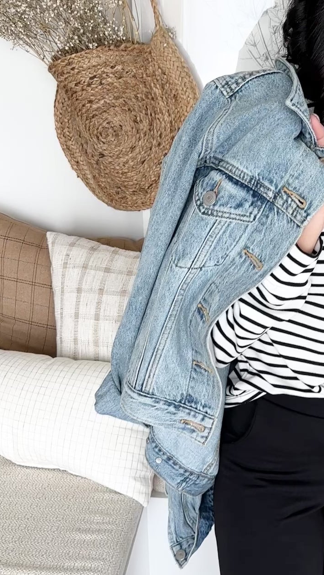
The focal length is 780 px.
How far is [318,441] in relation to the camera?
101 cm

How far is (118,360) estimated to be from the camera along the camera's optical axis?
1.09 m

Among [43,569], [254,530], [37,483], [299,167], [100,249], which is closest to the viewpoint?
[299,167]

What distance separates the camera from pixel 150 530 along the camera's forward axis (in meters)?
1.53

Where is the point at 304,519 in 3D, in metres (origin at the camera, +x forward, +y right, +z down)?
(1.03, 0.19, 0.32)

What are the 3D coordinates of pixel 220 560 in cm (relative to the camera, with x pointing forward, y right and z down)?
(110, 8, 39)

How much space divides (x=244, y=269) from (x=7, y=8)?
40.5 inches

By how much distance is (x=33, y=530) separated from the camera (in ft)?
4.41

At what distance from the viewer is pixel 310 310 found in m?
0.97

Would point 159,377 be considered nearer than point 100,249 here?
Yes

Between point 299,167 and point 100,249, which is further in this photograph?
point 100,249

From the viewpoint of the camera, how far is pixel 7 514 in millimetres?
1383

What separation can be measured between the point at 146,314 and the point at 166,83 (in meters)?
0.81

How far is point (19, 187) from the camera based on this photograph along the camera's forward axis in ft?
6.46

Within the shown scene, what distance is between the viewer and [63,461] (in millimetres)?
1470

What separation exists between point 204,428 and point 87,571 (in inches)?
15.9

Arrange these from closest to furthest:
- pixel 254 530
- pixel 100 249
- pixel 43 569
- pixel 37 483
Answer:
pixel 254 530 → pixel 43 569 → pixel 37 483 → pixel 100 249

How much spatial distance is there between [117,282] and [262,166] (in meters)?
0.86

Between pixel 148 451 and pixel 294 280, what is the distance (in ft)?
1.23

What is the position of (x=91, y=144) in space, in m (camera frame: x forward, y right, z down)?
(1.73, -0.15, -0.31)

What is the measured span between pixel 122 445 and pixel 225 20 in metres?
0.90

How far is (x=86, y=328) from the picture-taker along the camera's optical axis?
169cm

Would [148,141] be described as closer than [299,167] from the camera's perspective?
No
